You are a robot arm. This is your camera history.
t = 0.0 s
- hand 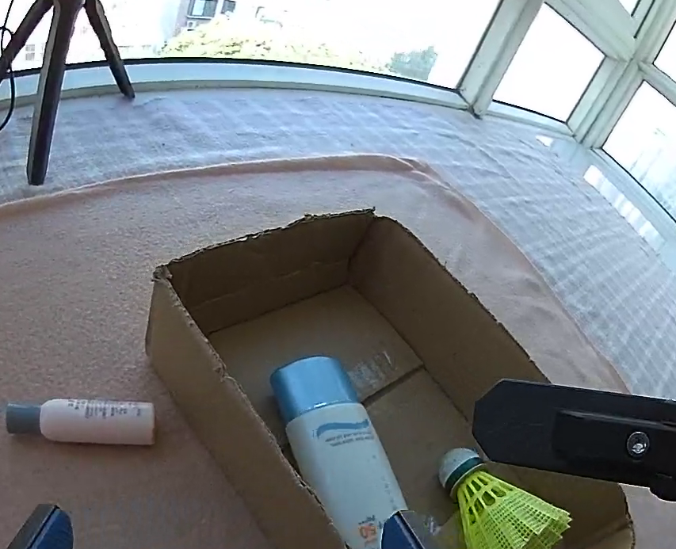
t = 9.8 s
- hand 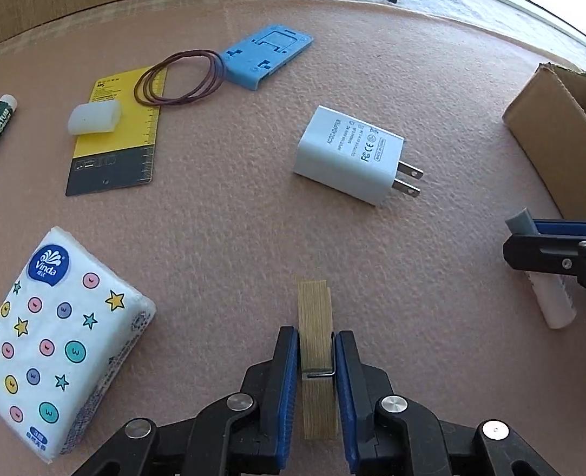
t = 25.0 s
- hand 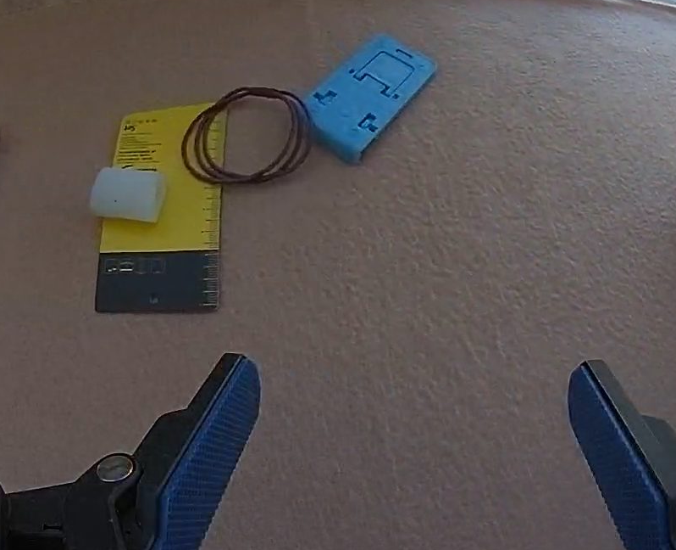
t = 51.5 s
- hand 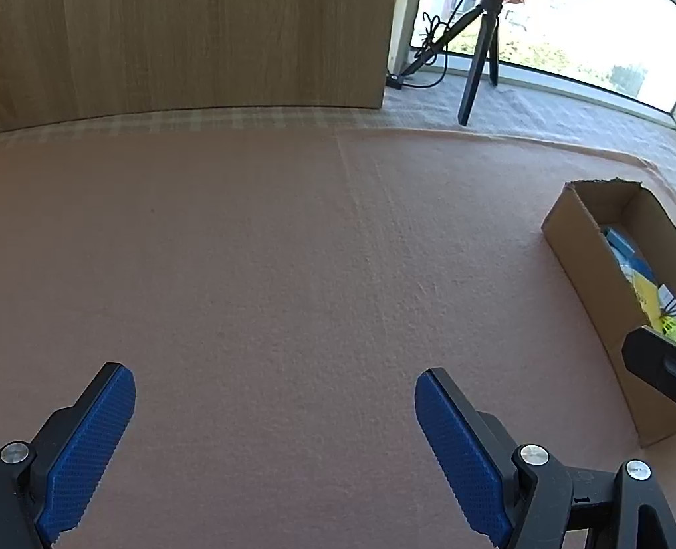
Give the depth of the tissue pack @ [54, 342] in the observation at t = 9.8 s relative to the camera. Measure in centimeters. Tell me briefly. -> Roughly 8.8 cm.
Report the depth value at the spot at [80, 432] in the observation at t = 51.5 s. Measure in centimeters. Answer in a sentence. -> I'd estimate 7.1 cm.
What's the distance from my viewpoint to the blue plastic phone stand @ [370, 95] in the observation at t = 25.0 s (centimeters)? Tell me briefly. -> Close to 22.9 cm.
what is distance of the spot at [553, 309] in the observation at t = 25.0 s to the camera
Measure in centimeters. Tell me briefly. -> Approximately 20.3 cm.
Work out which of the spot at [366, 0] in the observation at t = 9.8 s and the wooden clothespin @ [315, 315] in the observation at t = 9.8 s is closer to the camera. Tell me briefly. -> the wooden clothespin @ [315, 315] in the observation at t = 9.8 s
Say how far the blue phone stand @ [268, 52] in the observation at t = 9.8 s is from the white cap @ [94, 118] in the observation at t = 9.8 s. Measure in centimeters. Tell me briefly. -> Just about 11.7 cm.
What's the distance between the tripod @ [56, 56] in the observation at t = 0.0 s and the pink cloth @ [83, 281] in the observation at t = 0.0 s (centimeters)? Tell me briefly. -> Somewhere around 19.1 cm.
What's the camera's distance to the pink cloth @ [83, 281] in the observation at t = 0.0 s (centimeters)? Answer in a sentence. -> It's about 26.7 cm away.
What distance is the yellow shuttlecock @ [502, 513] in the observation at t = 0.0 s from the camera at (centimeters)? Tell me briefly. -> Depth: 21.1 cm.
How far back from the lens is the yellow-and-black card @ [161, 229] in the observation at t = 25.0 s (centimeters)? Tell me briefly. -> Close to 19.9 cm.
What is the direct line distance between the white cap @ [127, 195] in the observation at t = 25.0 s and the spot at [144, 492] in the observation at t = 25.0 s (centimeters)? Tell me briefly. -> Straight line: 14.3 cm.
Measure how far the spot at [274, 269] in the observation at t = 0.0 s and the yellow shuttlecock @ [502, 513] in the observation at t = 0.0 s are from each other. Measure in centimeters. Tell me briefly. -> approx 18.2 cm
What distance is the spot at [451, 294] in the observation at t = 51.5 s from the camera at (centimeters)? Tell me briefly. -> Approximately 33.1 cm.
